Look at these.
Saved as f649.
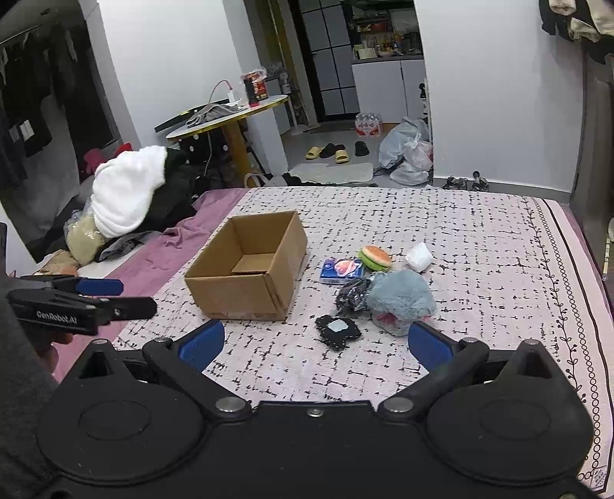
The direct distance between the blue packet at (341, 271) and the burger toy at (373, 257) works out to 6.1 cm.
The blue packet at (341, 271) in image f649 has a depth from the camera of 49.1 cm.
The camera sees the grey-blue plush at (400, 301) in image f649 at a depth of 35.1 cm.
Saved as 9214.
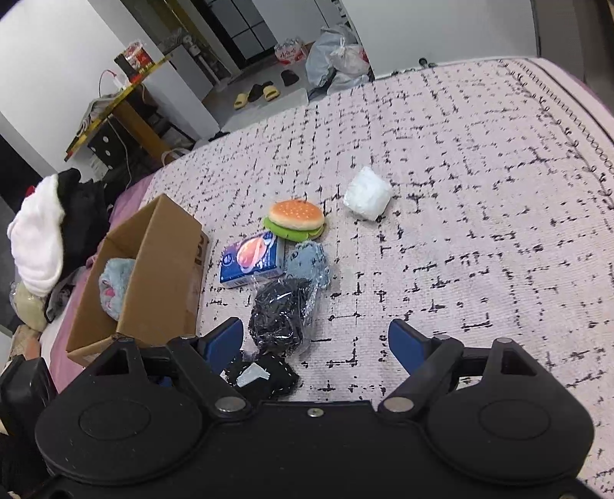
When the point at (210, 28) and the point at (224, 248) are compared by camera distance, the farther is the point at (210, 28).
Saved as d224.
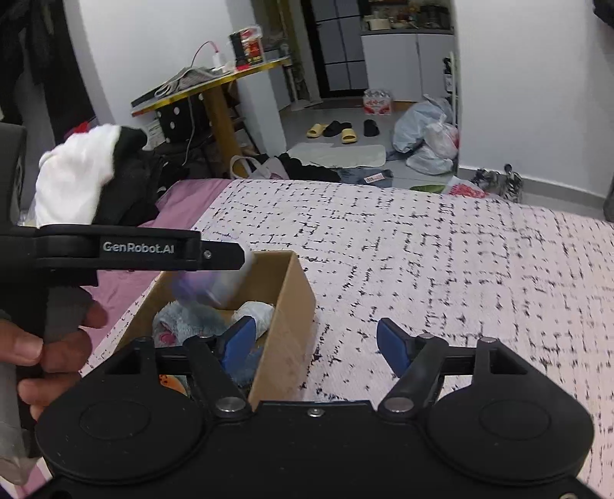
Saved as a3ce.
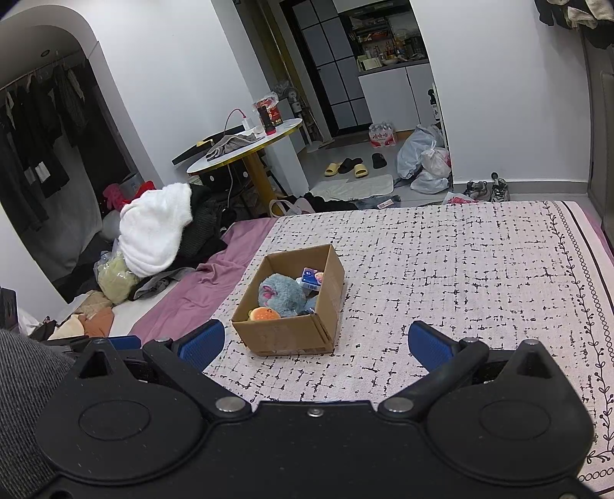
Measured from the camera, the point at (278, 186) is 201.0 cm away.
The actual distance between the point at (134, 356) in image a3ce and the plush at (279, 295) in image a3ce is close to 45.0 cm.
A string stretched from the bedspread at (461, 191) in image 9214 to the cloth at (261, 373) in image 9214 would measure 24.5 cm.
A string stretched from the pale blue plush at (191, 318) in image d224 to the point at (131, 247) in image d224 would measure 16.1 cm.
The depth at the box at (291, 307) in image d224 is 24.5 cm.
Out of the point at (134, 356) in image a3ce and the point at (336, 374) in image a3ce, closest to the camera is the point at (134, 356) in image a3ce.
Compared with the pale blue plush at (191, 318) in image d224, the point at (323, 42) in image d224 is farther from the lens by 220.7 cm.
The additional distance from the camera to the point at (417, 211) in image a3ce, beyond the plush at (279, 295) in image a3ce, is 18.6 cm.
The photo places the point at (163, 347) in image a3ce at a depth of 8.0 cm.
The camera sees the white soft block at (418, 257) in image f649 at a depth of 46.7 cm.
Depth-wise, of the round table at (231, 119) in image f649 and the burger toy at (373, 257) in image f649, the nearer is the burger toy.
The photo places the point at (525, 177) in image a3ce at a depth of 127.0 cm.
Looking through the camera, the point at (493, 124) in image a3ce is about 118.9 cm away.
